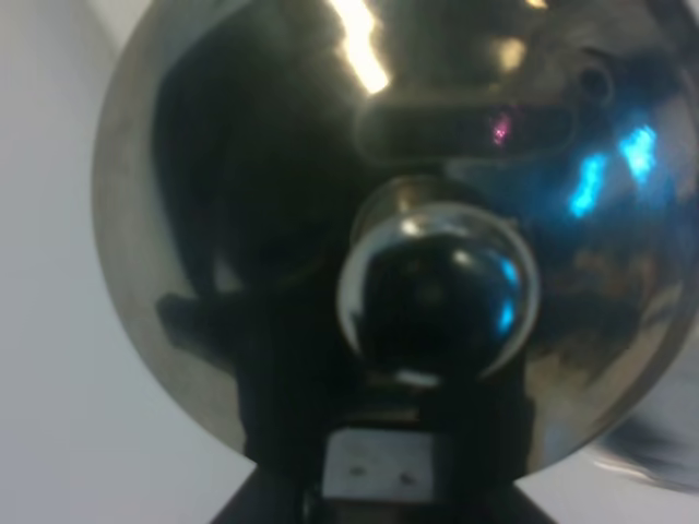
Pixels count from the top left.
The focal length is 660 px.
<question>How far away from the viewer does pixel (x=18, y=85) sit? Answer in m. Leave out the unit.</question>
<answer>0.33</answer>
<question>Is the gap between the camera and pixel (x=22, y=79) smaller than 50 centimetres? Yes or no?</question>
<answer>yes</answer>
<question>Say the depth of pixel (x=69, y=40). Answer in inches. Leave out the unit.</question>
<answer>13</answer>
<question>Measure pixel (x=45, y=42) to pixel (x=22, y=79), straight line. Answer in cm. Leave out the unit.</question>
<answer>2</answer>
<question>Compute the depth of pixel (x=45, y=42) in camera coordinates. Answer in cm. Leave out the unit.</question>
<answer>33</answer>
